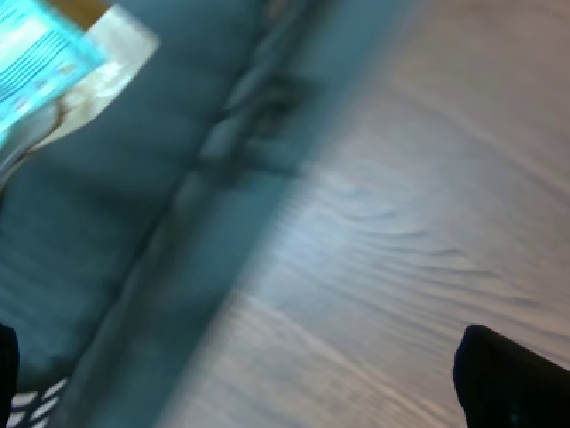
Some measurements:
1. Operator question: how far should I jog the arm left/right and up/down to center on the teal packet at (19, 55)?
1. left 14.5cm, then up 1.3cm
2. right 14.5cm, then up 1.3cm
1
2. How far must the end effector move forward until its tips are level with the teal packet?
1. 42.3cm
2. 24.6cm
2
